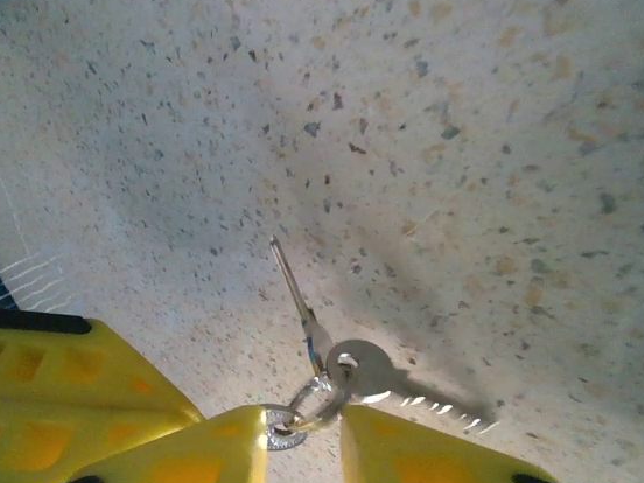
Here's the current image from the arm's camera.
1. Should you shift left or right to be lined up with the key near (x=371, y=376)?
right
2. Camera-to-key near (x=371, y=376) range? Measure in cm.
11.5 cm
